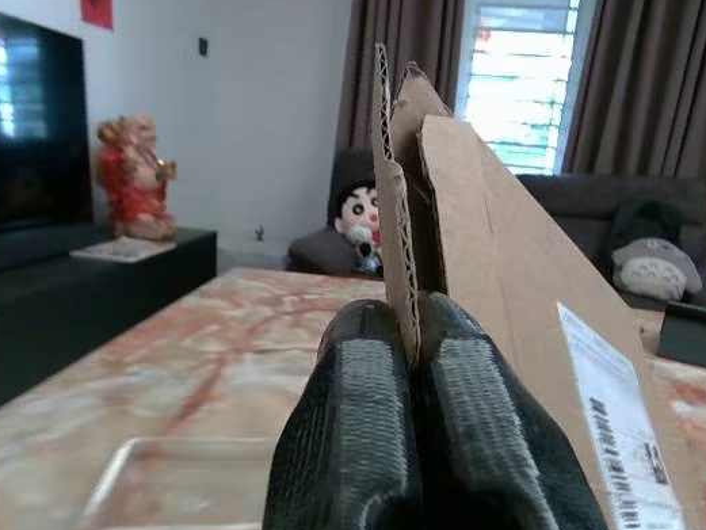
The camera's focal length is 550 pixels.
Comparing the spot at (462, 220) and the spot at (332, 285), the smaller distance from the camera belongs to the spot at (462, 220).
Ranking the spot at (432, 252) and the spot at (614, 490) by depth, the farther comes out as the spot at (614, 490).
Seen from the camera, of the spot at (682, 407) and the spot at (102, 494) the further one is the spot at (682, 407).
